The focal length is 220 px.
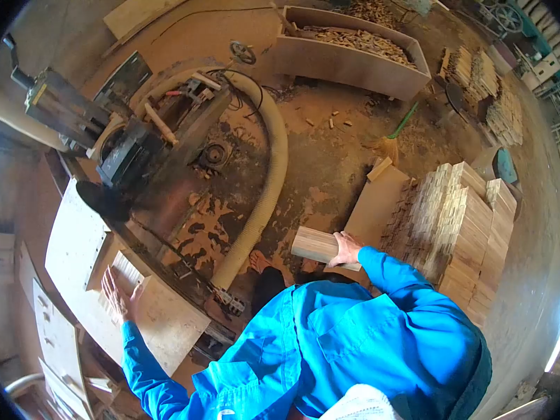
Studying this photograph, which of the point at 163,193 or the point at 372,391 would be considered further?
the point at 163,193

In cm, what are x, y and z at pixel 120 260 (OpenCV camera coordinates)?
(-49.1, 15.3, 51.5)

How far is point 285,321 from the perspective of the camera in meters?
0.367

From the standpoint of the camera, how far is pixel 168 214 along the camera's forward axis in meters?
1.244

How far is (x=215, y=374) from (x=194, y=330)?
0.382 m

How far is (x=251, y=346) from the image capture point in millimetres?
314

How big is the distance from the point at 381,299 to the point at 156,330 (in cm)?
68.8

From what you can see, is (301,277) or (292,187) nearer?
(301,277)

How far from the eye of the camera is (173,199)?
1225 millimetres

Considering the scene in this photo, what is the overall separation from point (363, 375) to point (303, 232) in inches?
23.92

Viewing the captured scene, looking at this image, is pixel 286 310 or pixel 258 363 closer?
pixel 258 363

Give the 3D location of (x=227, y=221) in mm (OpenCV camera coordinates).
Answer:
(-377, 80, 1507)

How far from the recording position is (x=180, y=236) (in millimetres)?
1440

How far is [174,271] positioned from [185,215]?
0.582 m

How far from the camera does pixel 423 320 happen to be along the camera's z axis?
188mm

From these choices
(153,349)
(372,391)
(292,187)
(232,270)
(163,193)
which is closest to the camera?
(372,391)

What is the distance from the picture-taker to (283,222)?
1515 millimetres

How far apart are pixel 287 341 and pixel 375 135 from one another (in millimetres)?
1740

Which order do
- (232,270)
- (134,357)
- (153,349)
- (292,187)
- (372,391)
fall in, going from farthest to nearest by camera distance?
1. (292,187)
2. (232,270)
3. (153,349)
4. (134,357)
5. (372,391)

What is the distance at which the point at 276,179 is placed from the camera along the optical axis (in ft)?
4.934

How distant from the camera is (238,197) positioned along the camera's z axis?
151.0 centimetres

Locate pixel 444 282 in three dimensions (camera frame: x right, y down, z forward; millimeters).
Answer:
(639, 283, 624)

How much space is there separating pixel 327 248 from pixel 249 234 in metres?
0.819
